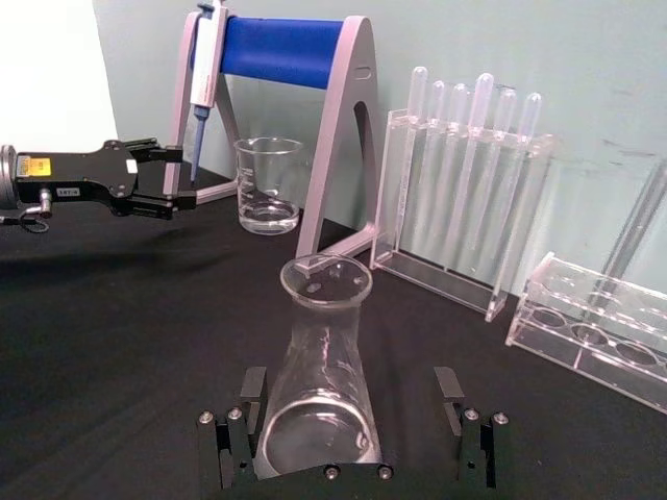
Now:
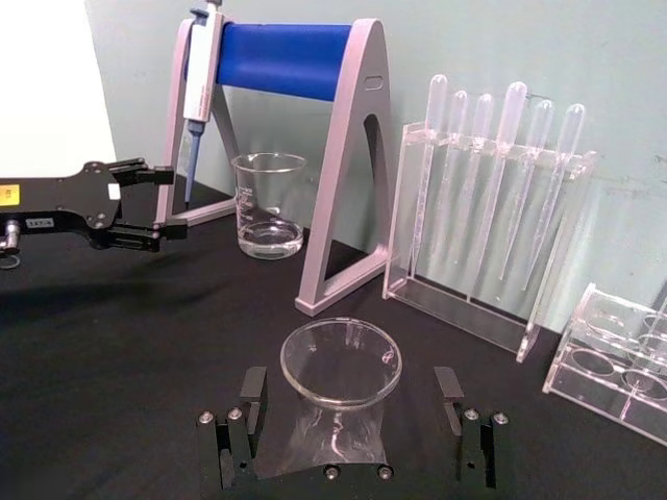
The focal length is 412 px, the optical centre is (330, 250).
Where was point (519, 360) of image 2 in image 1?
[488, 320]
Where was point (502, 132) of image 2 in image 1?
[473, 118]
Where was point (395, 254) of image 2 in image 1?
[382, 231]
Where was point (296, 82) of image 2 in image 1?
[293, 72]
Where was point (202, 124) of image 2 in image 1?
[207, 109]
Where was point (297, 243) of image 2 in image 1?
[293, 221]
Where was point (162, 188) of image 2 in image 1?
[168, 168]
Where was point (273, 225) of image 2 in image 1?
[271, 205]
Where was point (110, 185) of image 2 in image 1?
[128, 161]
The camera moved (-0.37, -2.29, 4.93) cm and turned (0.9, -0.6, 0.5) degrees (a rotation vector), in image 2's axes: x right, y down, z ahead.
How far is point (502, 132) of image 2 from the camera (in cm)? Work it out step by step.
Same point in image 1: (473, 118)
Lens distortion: small
With the camera's turn undone = (473, 118) rotated by (-0.9, 0.6, -0.5) degrees = (476, 123)
Disparity in x = 476 - 502 = -26 px
Pixels from centre = 476 - 330 = 146 px
Depth = (focal length * move right - pixels from centre * move ahead) / disparity = (412 * (-0.37) - 146 * 4.93) / (-26) = (-152.44 - 719.78) / (-26) = -872.22 / (-26) = 33.5 cm
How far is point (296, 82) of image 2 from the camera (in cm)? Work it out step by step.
Same point in image 1: (293, 72)
Lens distortion: small
With the camera's turn undone = (293, 72) rotated by (-0.9, 0.6, -0.5) degrees = (296, 80)
Disparity in y = 80 - 82 = -2 px, too small to triangulate
Depth by eye: about 40.7 cm
